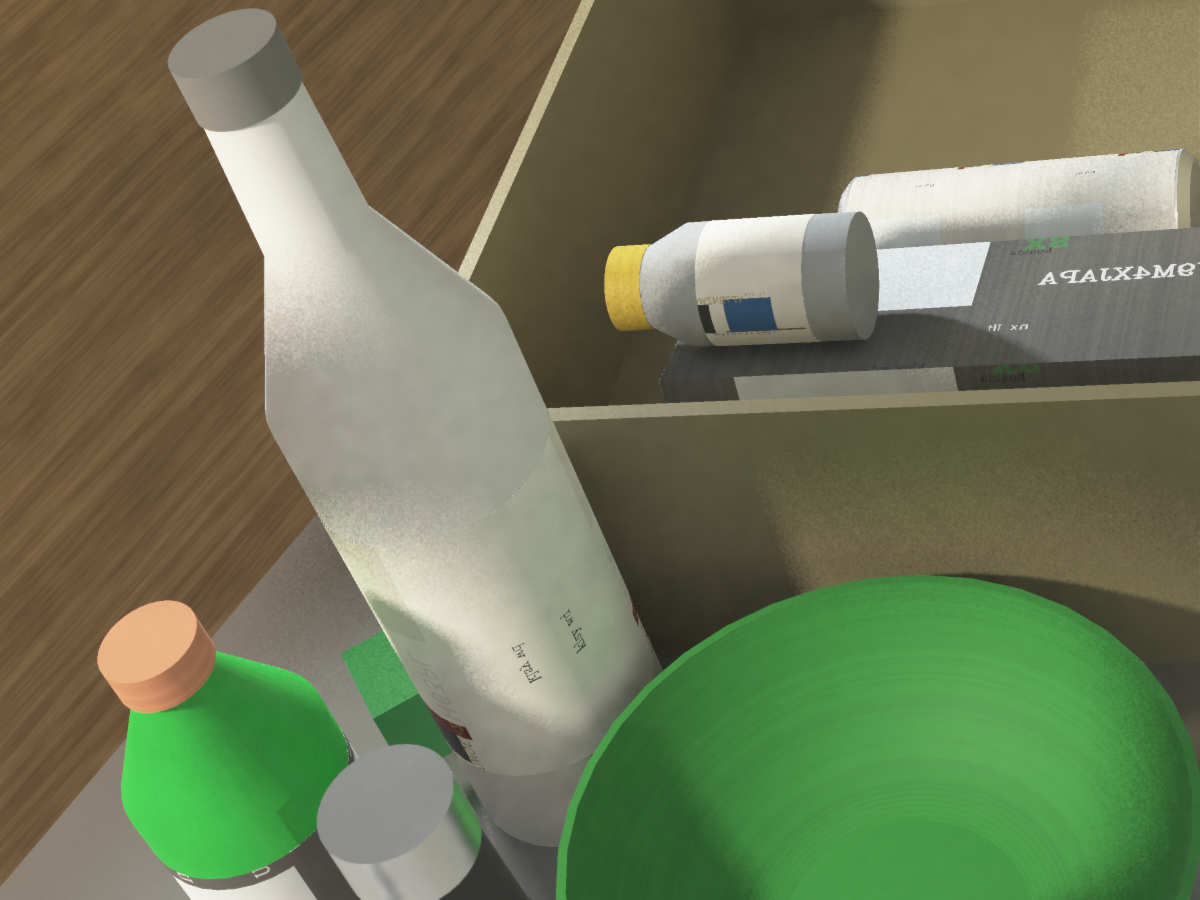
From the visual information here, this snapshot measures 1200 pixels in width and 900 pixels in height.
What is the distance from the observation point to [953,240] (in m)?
0.804

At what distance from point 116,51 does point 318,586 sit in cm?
31.2

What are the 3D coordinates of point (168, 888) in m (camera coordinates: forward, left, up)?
(0.752, 0.153, -0.156)

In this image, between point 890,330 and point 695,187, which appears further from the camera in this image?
point 695,187

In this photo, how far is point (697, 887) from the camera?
0.663 m

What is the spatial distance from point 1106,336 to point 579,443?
17.4cm

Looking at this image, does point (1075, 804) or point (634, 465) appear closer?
point (1075, 804)

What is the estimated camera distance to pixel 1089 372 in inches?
26.82

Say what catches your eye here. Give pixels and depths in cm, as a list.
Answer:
- bottle (223,761): 59.6 cm

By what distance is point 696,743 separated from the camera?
68.0cm

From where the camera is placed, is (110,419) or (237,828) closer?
(237,828)

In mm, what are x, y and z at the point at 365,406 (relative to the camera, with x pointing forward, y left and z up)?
(584, 65, 12)

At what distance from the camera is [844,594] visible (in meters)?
0.676

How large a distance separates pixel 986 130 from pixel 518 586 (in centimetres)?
38.7

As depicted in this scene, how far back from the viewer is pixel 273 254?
573 millimetres

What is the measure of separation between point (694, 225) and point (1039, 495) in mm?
159

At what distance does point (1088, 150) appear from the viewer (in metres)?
0.886

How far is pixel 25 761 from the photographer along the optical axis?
1041 millimetres
